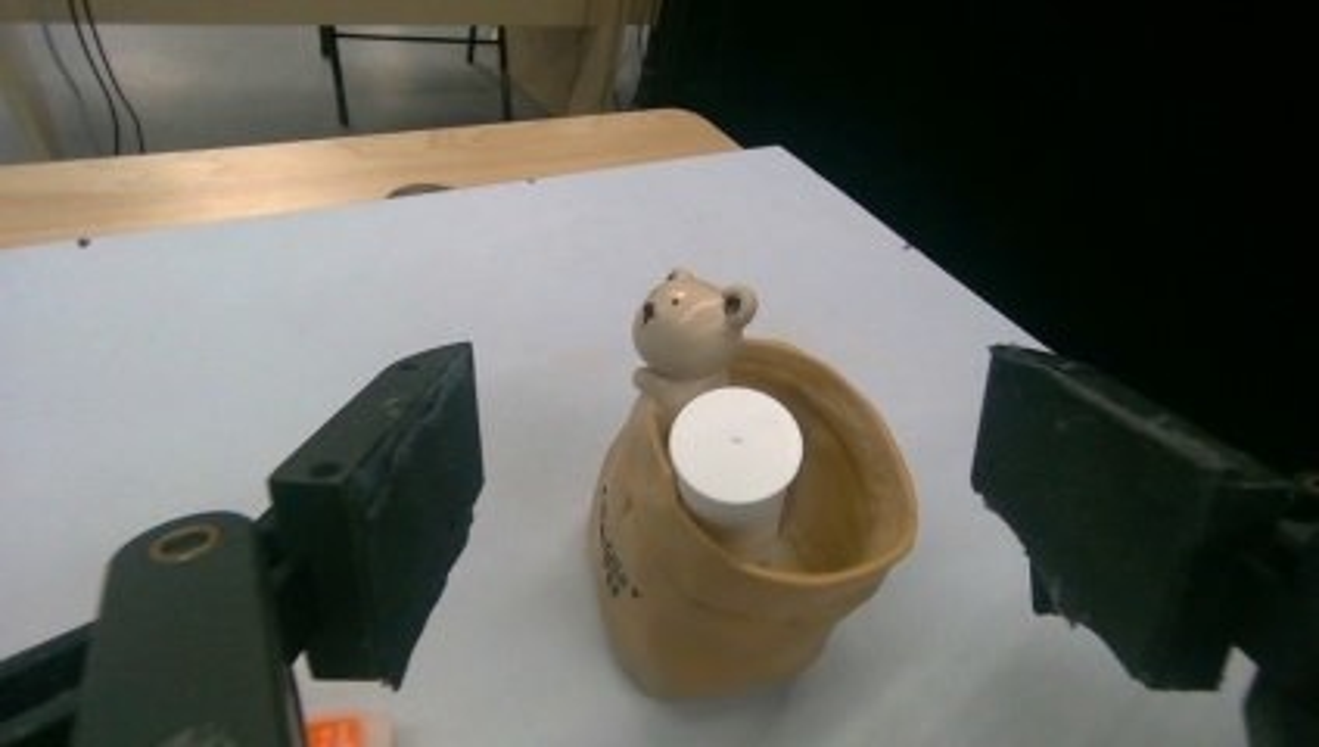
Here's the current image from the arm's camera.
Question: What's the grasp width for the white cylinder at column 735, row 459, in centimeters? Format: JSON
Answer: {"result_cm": 2.5}

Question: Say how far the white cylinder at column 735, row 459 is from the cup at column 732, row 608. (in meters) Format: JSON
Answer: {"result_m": 0.038}

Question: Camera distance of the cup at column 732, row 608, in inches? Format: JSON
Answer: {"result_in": 5.9}

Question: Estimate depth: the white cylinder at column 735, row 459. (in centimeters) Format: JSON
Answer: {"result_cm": 13.6}

